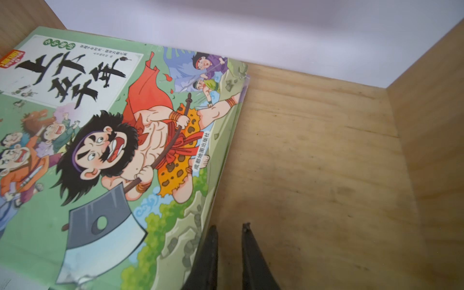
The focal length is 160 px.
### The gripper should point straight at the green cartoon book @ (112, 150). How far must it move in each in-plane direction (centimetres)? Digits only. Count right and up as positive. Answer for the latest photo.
(-8.0, +3.3)

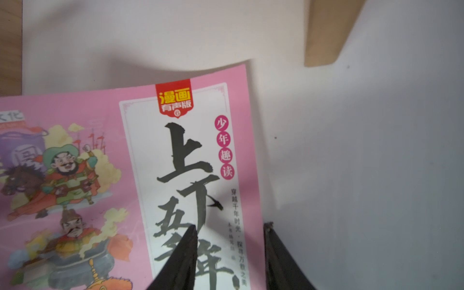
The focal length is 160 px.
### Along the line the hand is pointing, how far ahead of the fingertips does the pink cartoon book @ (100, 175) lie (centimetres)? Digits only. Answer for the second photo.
2.3

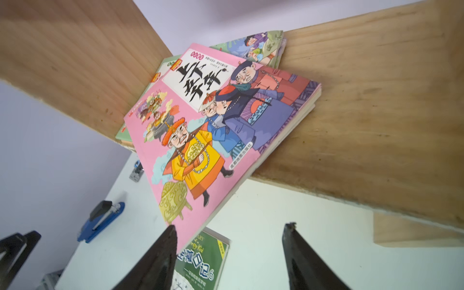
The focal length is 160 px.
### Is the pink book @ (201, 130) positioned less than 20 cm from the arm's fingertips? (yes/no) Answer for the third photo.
Yes.

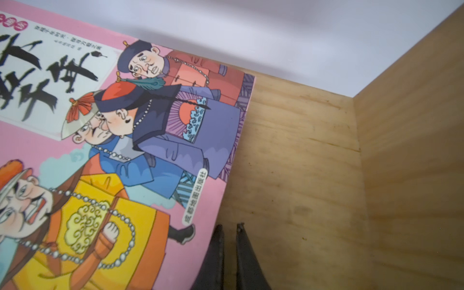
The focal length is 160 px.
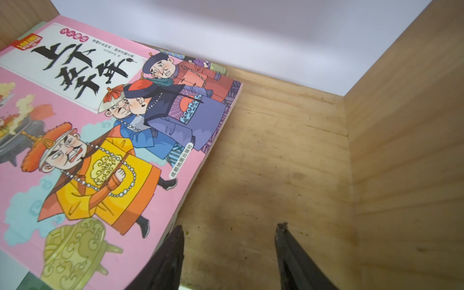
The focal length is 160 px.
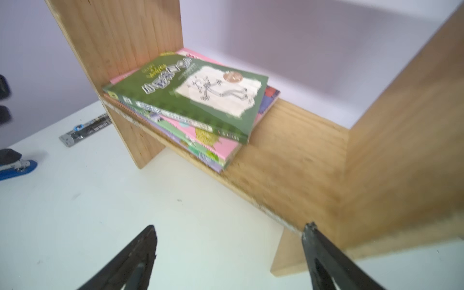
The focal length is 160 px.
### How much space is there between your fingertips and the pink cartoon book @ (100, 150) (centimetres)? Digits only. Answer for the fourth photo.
8.7

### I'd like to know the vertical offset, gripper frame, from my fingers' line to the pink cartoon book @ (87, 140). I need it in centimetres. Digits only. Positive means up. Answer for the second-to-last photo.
+2.9

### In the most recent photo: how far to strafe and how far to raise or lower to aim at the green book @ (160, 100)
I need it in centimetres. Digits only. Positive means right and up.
(-9.5, +3.5)

